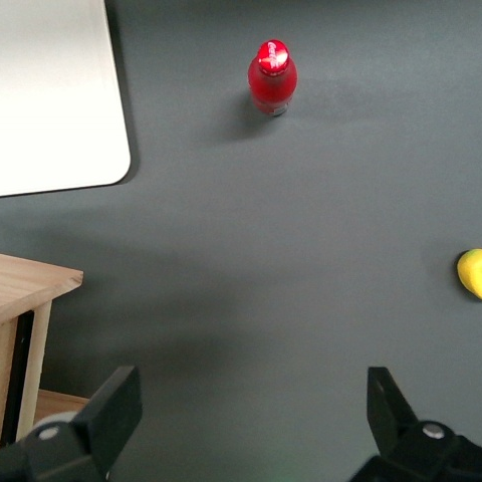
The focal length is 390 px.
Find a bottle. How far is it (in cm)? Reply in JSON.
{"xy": [272, 75], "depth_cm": 35.9}
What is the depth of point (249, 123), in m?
0.52
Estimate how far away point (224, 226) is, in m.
0.55
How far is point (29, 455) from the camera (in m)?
0.09
